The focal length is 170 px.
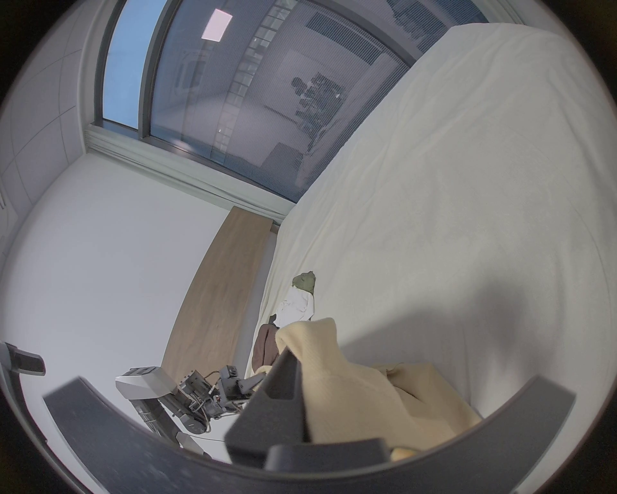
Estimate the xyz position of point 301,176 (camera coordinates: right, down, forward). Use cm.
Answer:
(-6.4, -59.8, 133.5)

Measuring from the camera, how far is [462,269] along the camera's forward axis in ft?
0.614

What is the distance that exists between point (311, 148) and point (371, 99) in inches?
21.21

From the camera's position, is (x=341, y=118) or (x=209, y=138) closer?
(x=341, y=118)

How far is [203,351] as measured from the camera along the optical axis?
76.1 centimetres

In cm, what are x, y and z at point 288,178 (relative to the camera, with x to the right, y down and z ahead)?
(-18.3, -59.2, 135.8)

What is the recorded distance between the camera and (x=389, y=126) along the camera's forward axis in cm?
49.6

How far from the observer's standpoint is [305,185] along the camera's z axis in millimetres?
1401

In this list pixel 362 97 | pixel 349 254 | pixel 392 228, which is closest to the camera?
pixel 392 228

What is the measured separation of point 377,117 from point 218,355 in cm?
149.3

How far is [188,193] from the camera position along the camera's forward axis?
125.2cm

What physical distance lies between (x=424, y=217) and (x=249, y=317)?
107.5 cm

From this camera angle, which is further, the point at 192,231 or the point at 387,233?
the point at 192,231

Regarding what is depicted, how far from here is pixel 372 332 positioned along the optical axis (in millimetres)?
291

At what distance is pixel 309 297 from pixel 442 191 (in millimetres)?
461

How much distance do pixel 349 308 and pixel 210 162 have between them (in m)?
1.508

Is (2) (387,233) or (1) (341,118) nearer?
(2) (387,233)

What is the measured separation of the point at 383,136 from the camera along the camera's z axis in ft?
1.682

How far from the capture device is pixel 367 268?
0.375m

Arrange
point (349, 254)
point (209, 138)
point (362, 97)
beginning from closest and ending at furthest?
1. point (349, 254)
2. point (362, 97)
3. point (209, 138)

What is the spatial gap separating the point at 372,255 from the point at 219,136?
141.3 cm

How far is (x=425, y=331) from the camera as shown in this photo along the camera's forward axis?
0.204 metres

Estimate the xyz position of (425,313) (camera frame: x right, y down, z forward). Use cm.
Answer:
(18.0, 10.1, 21.6)
